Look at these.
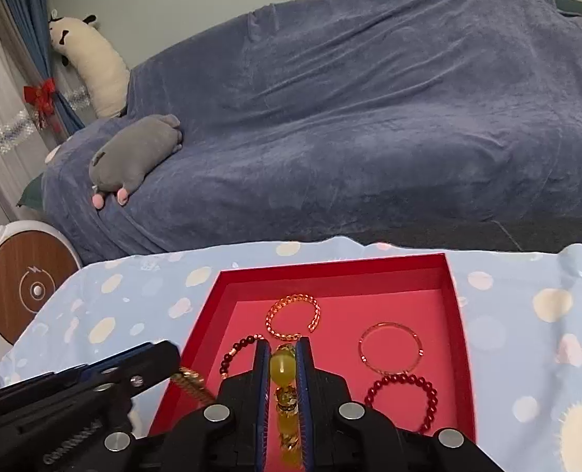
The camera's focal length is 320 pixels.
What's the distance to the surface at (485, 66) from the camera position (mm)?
852

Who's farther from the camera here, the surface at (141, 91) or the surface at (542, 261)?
surface at (141, 91)

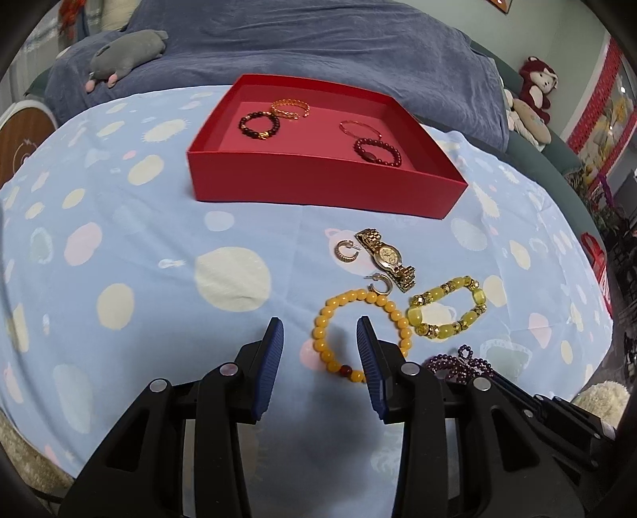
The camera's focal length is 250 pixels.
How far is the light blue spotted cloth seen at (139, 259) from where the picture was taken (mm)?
143

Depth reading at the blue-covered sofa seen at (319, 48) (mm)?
822

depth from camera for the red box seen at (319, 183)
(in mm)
183

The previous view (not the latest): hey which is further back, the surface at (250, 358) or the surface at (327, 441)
surface at (250, 358)

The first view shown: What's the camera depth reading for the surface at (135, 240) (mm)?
1010

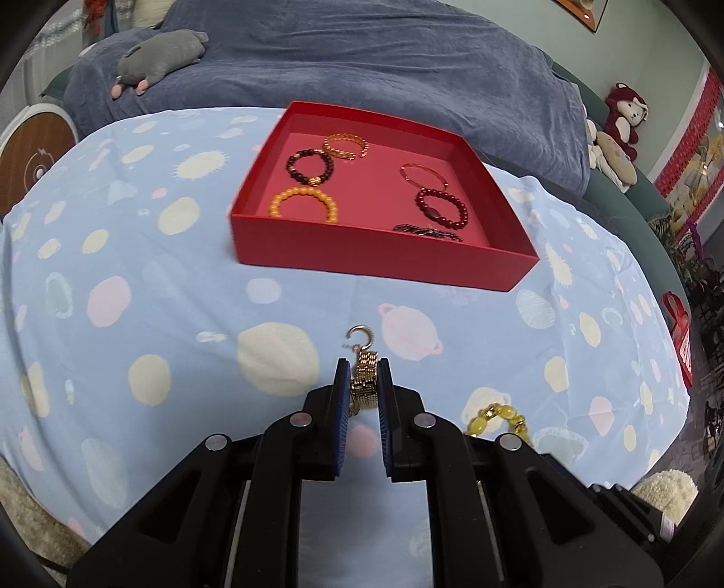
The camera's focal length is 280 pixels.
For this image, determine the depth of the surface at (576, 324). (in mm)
240

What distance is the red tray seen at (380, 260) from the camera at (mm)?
197

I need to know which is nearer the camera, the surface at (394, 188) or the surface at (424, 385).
surface at (424, 385)

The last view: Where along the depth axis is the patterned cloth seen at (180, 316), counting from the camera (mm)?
160

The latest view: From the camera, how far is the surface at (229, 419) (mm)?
134

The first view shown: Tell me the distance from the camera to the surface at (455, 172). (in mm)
721

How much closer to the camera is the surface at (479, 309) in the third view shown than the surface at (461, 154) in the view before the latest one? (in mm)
120

